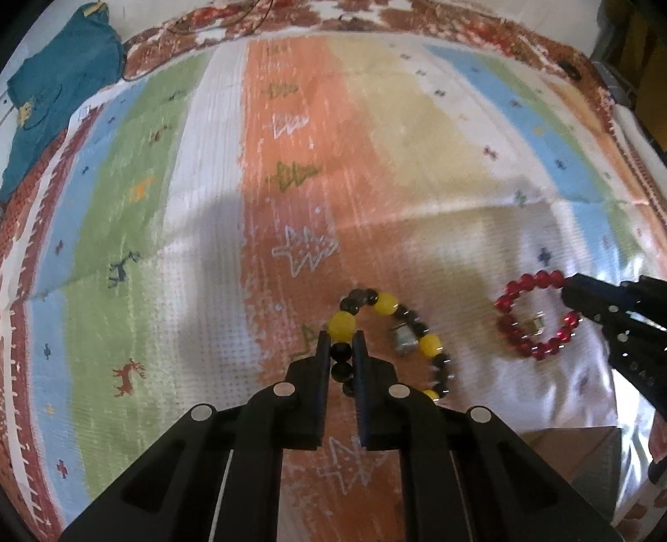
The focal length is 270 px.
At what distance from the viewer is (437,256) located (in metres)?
0.17

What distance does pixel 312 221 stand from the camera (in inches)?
7.09

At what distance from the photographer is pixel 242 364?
0.14 metres

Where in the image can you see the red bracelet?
(512, 323)

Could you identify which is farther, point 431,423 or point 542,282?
point 542,282

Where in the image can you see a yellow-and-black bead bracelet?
(390,305)

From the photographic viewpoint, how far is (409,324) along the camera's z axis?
150 millimetres

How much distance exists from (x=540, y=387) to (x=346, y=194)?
8.18 inches

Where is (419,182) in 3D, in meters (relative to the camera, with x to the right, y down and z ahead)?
(0.068, -0.071, 0.196)

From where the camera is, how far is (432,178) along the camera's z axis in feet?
0.65

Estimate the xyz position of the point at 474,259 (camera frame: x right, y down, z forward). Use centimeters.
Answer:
(10.2, -0.9, 17.2)

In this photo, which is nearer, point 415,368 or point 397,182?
point 415,368

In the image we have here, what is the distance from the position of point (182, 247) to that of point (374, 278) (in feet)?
0.44

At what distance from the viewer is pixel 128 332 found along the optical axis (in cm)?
14.2

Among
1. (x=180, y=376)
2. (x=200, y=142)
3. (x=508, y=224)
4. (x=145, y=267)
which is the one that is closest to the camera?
(x=180, y=376)

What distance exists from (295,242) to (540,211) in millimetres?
224

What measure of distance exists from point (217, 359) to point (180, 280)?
6.0cm

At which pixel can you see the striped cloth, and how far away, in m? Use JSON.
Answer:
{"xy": [293, 142], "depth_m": 0.210}

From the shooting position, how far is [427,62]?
29.8 centimetres

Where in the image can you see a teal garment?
[55, 90]

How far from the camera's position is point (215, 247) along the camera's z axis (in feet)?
0.55
